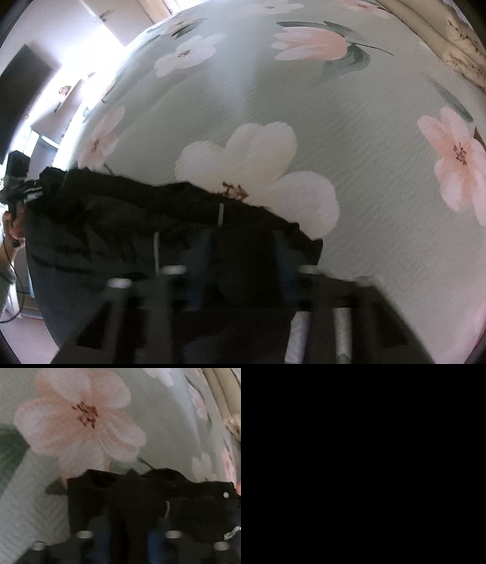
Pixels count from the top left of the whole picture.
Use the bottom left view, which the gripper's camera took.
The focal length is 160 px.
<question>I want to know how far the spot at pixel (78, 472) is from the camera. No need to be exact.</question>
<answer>around 18 cm</answer>
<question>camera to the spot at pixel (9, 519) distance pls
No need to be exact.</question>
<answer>around 12 cm</answer>
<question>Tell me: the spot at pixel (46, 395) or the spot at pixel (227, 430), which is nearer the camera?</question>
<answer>the spot at pixel (46, 395)</answer>
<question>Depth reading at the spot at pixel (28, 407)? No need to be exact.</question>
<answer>around 16 cm</answer>
